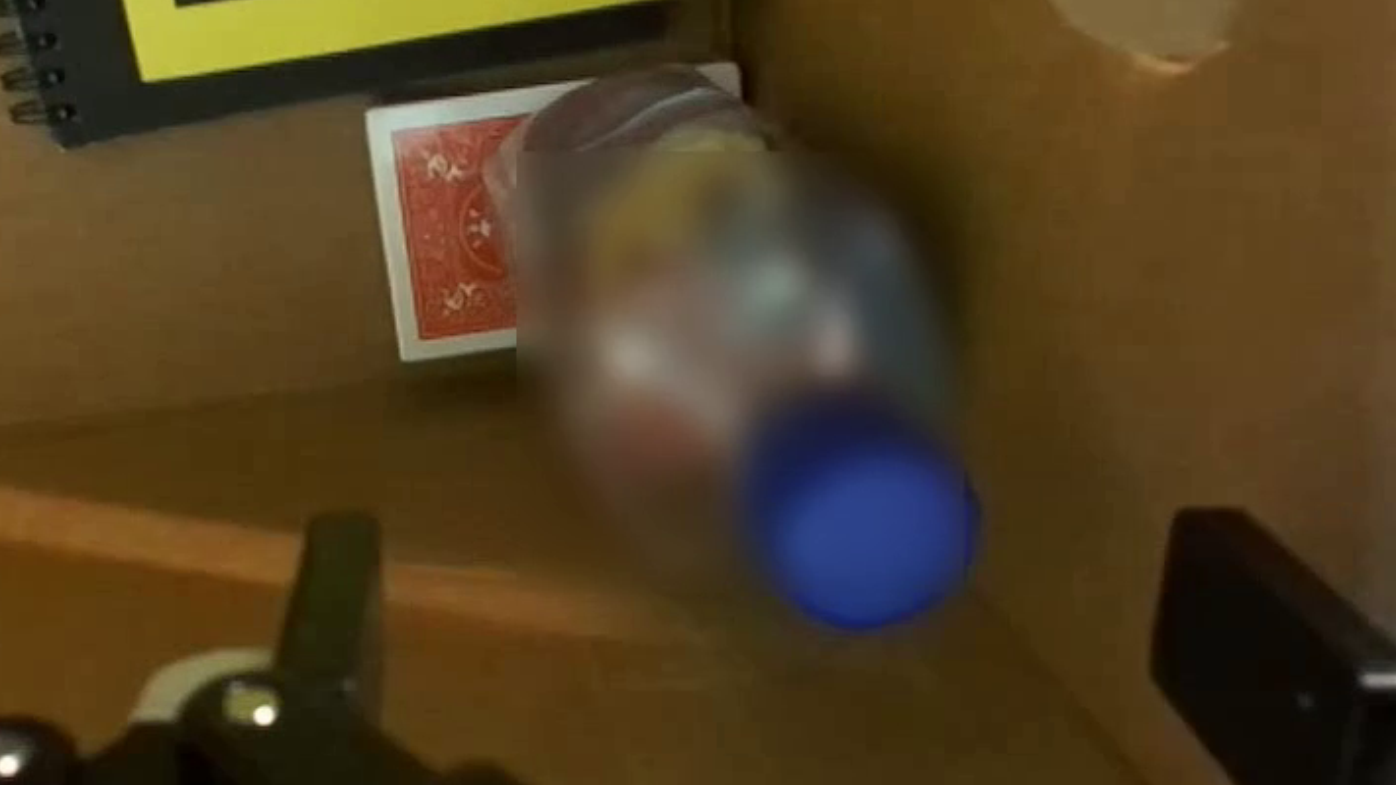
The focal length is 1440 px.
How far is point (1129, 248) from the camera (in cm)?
18.7
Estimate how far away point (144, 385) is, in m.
0.375
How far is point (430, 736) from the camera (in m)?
0.231
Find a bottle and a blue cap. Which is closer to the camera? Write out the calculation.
Bottle: at (731, 326), depth ≈ 22.7 cm
Blue cap: at (862, 519), depth ≈ 19.0 cm
Depths: 19.0 < 22.7
Answer: blue cap
